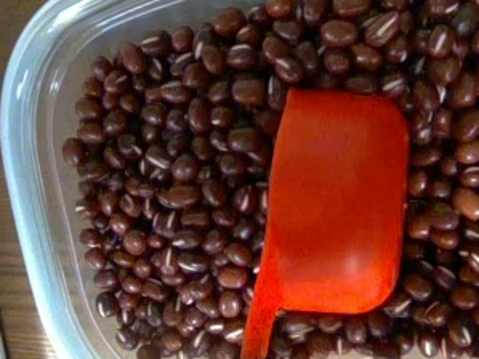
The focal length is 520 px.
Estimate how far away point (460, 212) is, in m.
0.118
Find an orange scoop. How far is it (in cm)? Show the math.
Location: (338, 175)
Edges: (267, 225), (399, 247)
Span in pixels = √((399 - 267)² + (247 - 225)²) = 134 px
True span ≈ 2.9 cm
Distance = focal length × true span / span in pixels = 520 × 2.9 / 134 = 11.3 cm
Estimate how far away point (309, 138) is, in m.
0.112
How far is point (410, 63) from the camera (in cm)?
11.9
